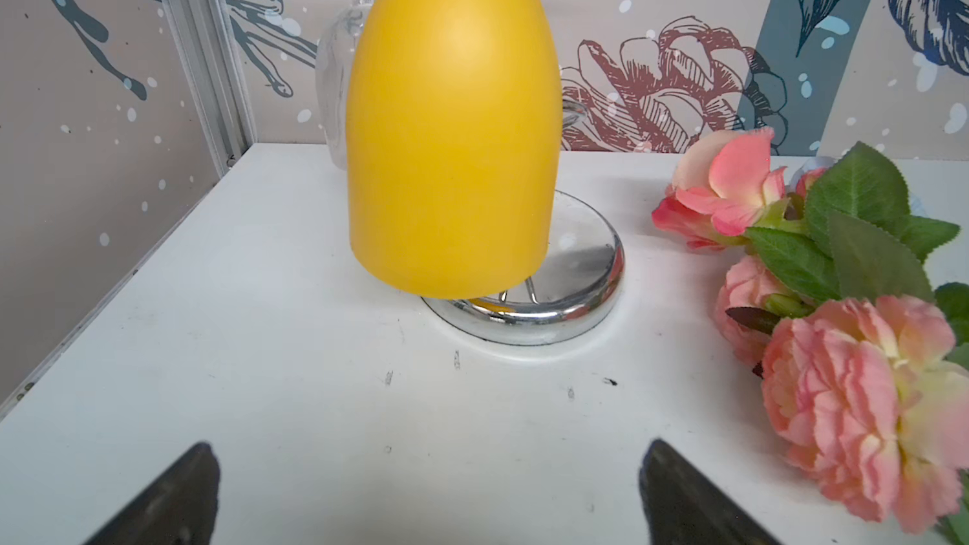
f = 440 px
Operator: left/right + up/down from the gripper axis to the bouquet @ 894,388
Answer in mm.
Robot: Shift 170 millimeters to the right and 36 millimeters down.
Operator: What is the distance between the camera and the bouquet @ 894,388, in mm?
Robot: About 157 millimeters.
